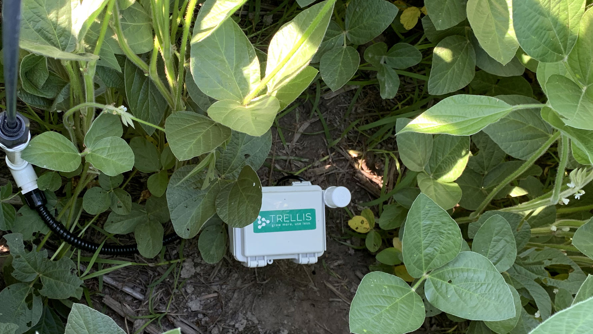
Along its longest axis, how long is the green logo label near (285, 220)?
=> around 9.8cm
narrower than 6.9cm, the white sensor enclosure near (288, 224)? (Y/N)
=> N
the black cable near (76, 240), width
=> around 1.6cm
how long is the thing, the white sensor enclosure near (288, 224)
=> around 20.9cm
